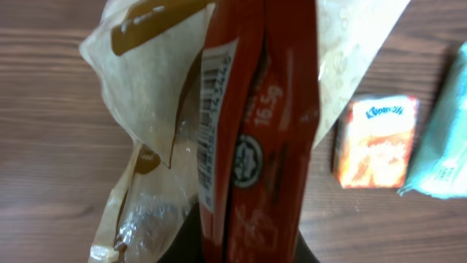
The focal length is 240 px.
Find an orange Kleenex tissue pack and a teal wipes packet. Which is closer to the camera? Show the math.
Orange Kleenex tissue pack: pixel (378, 117), depth ≈ 18.0 cm
Teal wipes packet: pixel (436, 177), depth ≈ 20.0 cm
Compare the depths: 18.0 < 20.0
Answer: orange Kleenex tissue pack
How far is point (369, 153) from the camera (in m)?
0.188
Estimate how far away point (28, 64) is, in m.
0.196
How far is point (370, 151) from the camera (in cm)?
18.7
